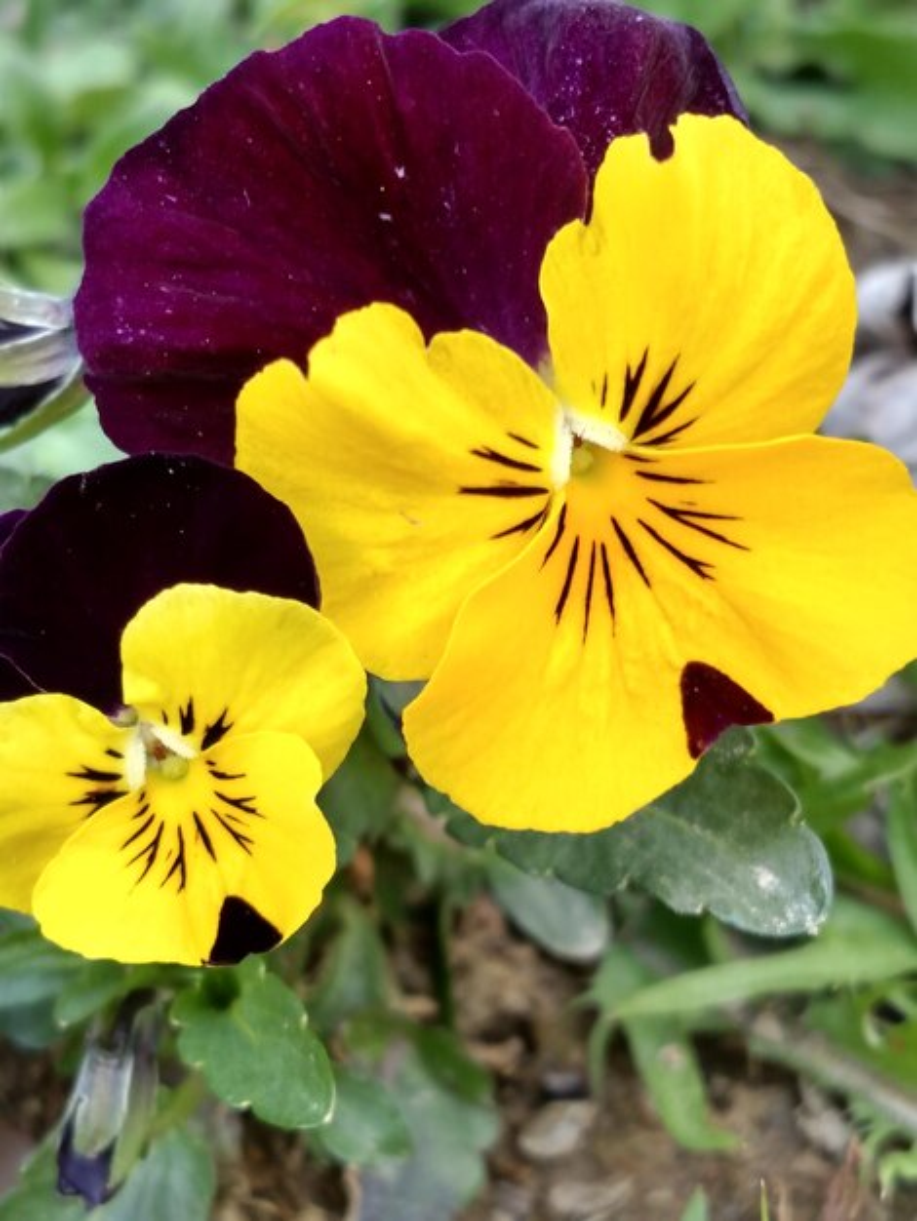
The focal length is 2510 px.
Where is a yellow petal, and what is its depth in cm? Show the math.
Pixel: (400, 472)
Opposite edges: (385, 305), (420, 675)
Span in pixels = √((420 - 385)² + (675 - 305)²) = 372 px
Physical span ≈ 2.2 cm
Distance from the camera = focal length · physical span / span in pixels = 2510 · 2.2 / 372 = 14.8 cm
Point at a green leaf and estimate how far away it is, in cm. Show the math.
Pixel: (695, 849)
Opposite edges: (449, 826), (824, 853)
Span in pixels = √((824 - 449)² + (853 - 826)²) = 376 px
Physical span ≈ 2.7 cm
Distance from the camera = focal length · physical span / span in pixels = 2510 · 2.7 / 376 = 18.0 cm
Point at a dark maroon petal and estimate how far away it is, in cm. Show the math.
Pixel: (315, 221)
Opposite edges: (80, 338), (541, 112)
Span in pixels = √((541 - 80)² + (338 - 112)²) = 513 px
Physical span ≈ 3.2 cm
Distance from the camera = focal length · physical span / span in pixels = 2510 · 3.2 / 513 = 15.7 cm
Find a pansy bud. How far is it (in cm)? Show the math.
Pixel: (110, 1104)
Opposite edges: (84, 1200), (145, 991)
Span in pixels = √((145 - 84)² + (1200 - 991)²) = 218 px
Physical span ≈ 1.6 cm
Distance from the camera = focal length · physical span / span in pixels = 2510 · 1.6 / 218 = 18.4 cm
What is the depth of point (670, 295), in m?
0.148
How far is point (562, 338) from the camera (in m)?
0.149
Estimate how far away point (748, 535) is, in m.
0.155
